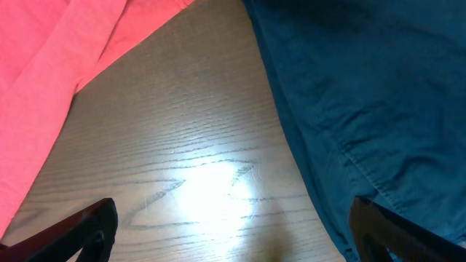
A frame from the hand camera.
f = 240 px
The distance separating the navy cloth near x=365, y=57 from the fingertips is 212 mm.
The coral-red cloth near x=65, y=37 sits 271 mm from the gripper's fingertips.
